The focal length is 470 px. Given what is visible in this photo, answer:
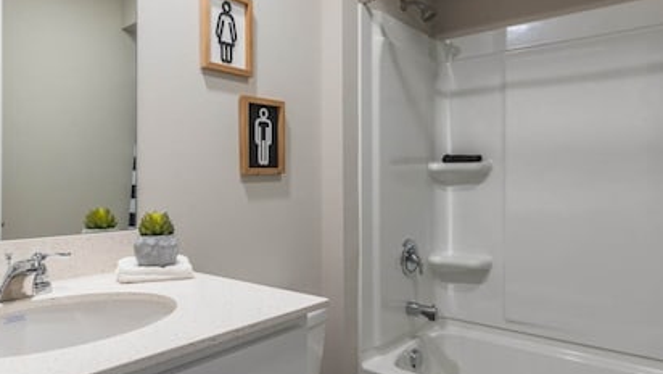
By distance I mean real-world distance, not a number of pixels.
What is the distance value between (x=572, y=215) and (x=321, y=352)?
4.56ft

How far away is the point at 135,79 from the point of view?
1.29 metres

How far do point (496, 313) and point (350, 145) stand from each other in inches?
46.4

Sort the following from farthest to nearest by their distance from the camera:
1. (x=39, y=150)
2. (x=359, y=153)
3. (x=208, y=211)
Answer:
1. (x=359, y=153)
2. (x=208, y=211)
3. (x=39, y=150)

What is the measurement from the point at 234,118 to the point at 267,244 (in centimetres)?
46

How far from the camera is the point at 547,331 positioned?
227cm

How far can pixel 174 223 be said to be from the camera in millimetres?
1358

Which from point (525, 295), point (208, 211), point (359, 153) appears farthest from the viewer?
point (525, 295)

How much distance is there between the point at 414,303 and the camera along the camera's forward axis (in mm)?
2279

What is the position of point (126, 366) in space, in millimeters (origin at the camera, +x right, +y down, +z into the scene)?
(-278, 243, 594)

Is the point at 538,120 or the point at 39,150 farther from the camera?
the point at 538,120

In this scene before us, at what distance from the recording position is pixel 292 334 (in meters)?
0.91

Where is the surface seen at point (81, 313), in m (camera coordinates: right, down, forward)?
(-0.55, 0.28, 0.96)

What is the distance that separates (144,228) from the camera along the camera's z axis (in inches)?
45.2

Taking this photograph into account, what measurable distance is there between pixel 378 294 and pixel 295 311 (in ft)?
3.97

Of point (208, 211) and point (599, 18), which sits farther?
point (599, 18)

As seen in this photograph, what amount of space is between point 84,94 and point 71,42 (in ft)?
0.43

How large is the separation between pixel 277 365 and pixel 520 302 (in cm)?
179

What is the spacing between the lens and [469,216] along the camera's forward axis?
8.23 feet

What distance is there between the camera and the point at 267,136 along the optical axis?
5.46 ft

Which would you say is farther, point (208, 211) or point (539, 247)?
point (539, 247)

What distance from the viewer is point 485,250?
2.46m

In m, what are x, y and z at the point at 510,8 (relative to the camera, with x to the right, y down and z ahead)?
(0.83, -0.83, 2.45)
